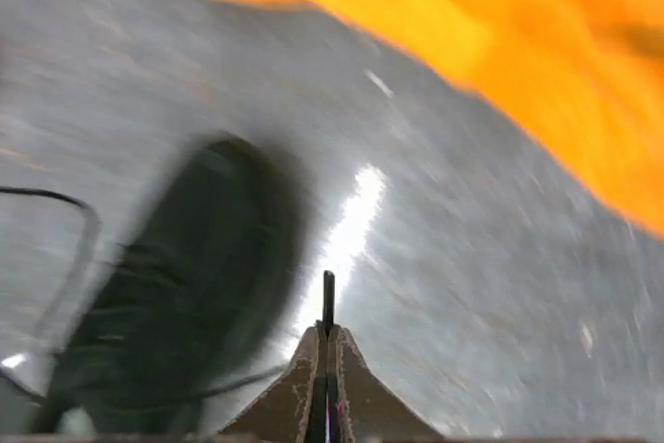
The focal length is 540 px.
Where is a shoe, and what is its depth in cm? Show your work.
Pixel: (188, 305)
Edges: (113, 270), (248, 356)
Size in pixels = sqrt((248 - 113)^2 + (356 - 270)^2) = 160 px
Real size: about 10.1 cm
Depth = focal length * real size / size in pixels = 540 * 10.1 / 160 = 34.1 cm
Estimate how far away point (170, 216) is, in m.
0.32
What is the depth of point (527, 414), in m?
0.31
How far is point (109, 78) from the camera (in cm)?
42.2
